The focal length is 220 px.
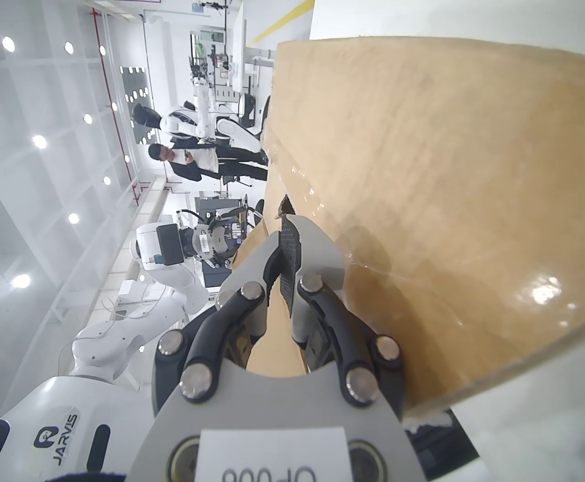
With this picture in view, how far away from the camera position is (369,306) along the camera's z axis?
10.2 cm

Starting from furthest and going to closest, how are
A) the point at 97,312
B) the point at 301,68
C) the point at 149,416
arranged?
the point at 97,312, the point at 149,416, the point at 301,68

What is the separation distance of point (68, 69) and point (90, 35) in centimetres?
147.6

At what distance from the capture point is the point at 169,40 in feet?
17.292

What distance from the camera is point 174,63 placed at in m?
5.522

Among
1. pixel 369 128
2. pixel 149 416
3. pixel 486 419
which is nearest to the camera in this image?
pixel 369 128

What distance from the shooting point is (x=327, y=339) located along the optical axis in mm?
75

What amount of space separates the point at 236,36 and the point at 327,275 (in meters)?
2.358

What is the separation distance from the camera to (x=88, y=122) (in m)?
4.729

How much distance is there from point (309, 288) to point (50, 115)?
5981mm

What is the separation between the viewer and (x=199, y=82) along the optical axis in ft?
5.392

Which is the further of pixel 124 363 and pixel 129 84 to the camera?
pixel 129 84

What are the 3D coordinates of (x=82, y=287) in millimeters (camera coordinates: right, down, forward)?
(-4114, 1113, 4368)

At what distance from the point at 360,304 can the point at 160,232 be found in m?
0.332

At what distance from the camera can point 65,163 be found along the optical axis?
4.089 meters

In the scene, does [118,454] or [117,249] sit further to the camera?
[117,249]

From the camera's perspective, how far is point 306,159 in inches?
6.32

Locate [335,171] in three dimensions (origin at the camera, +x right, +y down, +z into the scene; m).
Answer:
(0.031, -0.036, 0.127)

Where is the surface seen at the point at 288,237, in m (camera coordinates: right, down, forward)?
(0.003, 0.002, 0.114)

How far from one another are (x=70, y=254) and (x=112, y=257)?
4.352 feet

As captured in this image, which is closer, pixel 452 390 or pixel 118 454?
pixel 452 390

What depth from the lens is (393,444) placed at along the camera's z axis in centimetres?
4.6

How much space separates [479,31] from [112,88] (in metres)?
7.917
